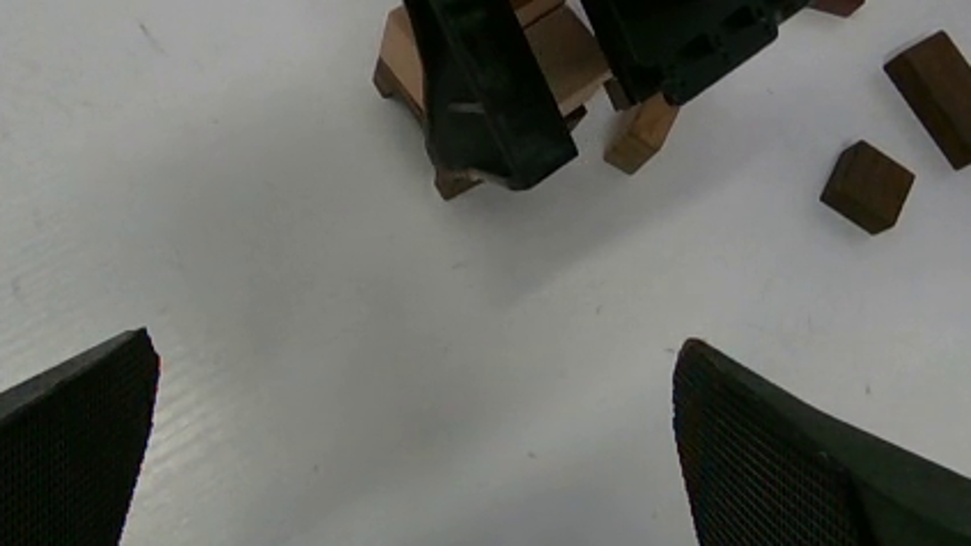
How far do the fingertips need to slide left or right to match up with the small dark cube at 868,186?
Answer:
Right 0.186 metres
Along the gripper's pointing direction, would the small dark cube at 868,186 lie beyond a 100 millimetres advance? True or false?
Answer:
True
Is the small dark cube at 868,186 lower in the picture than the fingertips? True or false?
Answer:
False
